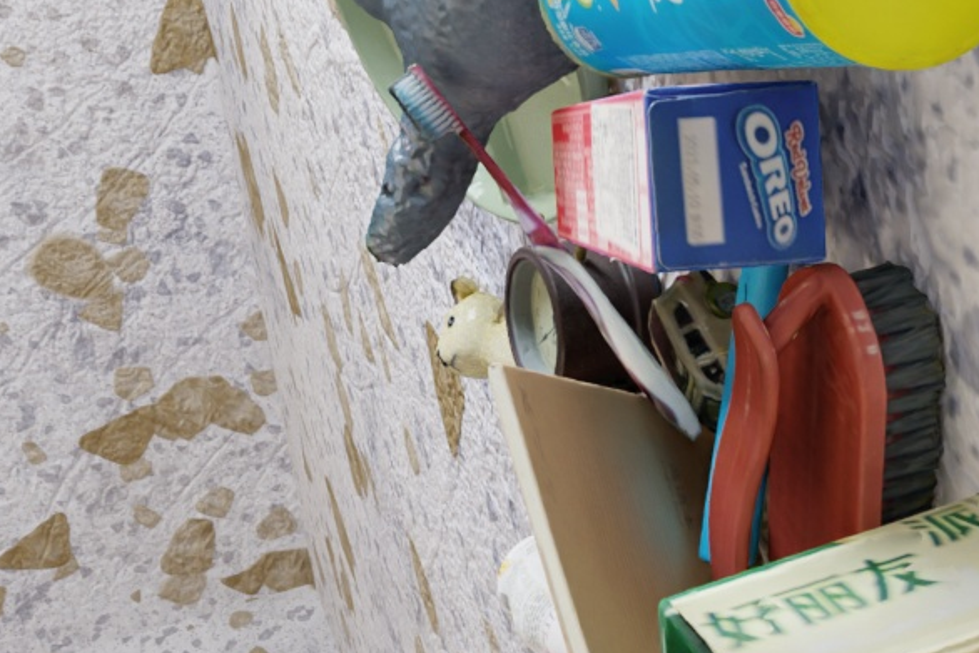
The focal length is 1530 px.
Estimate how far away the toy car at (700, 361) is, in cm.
61.5
